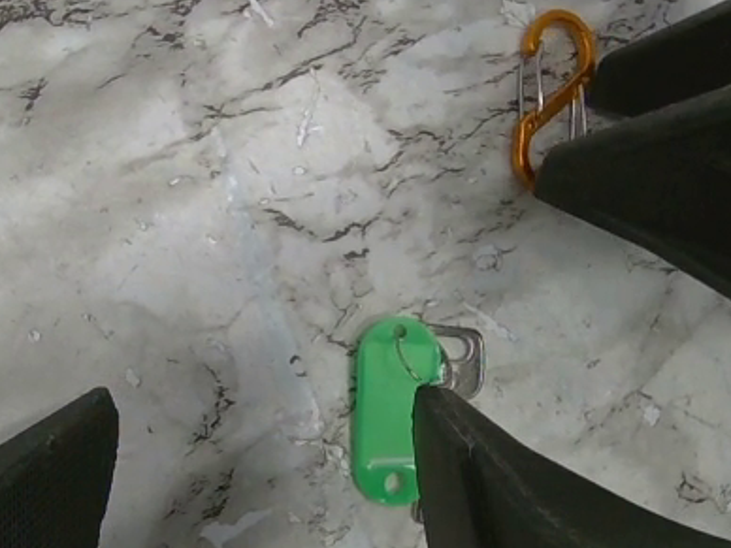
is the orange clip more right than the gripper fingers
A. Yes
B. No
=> A
